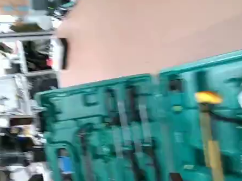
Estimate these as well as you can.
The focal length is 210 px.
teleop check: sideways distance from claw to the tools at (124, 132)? Right: 0.019 m.
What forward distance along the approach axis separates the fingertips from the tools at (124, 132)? About 0.269 m.
